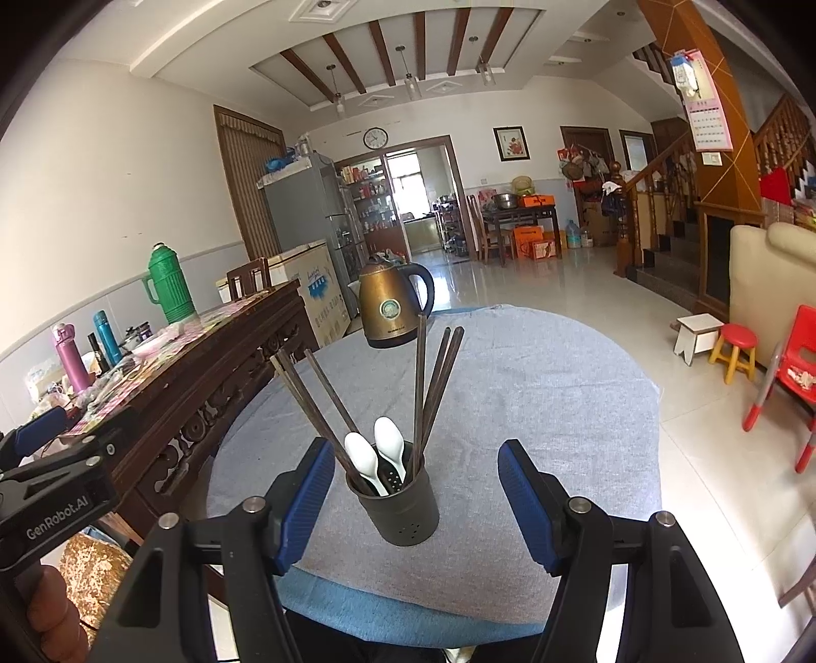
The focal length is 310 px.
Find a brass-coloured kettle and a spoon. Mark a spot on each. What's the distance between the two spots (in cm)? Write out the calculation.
Brass-coloured kettle: at (389, 302), depth ≈ 77.4 cm
Spoon: at (361, 452), depth ≈ 29.6 cm
Difference across the image ≈ 23.3 cm
Depth difference = 77.4 − 29.6 = 47.8 cm
Total distance = √(difference across the image² + depth difference²) = √(23.3² + 47.8²) = 53.2 cm
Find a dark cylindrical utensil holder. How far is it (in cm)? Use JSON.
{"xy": [406, 516], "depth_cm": 28.4}
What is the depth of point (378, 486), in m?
0.302
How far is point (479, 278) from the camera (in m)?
3.539
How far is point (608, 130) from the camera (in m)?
3.394
